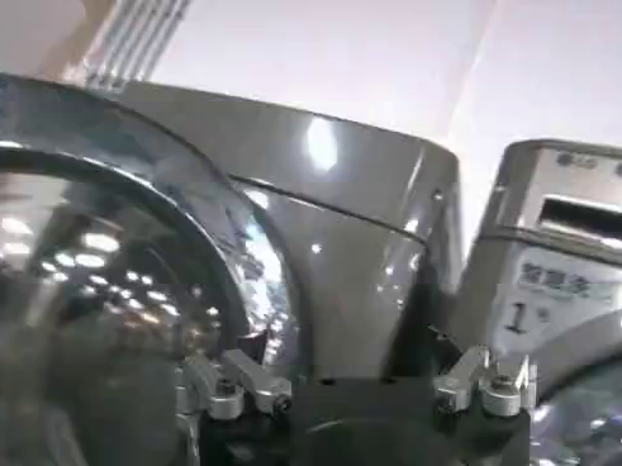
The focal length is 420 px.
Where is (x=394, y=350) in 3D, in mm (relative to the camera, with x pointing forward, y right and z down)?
(517, 105, 146)

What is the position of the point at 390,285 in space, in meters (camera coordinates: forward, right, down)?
(0.536, 0.103, 0.068)

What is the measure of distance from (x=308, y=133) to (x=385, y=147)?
12.2 cm

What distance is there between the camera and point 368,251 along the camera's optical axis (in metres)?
0.55

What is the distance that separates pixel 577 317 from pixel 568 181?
150 mm

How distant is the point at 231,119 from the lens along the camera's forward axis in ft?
2.27

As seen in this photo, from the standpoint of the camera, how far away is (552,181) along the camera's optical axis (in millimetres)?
461

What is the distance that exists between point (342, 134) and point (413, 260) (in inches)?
8.38

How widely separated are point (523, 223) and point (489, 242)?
0.141 ft

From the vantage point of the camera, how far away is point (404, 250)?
0.54 metres

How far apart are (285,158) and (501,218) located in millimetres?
317

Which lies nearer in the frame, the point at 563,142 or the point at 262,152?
the point at 563,142

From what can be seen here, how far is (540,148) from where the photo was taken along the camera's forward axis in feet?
1.59

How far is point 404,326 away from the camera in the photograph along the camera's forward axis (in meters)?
0.53

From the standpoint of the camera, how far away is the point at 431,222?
55.7 centimetres

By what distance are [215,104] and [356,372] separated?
1.595ft

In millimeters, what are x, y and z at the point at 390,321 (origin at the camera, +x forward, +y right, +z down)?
(523, 101, 111)

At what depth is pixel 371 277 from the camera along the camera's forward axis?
544 millimetres

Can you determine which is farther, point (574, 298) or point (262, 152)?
point (262, 152)

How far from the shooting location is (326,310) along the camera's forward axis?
54.5 centimetres
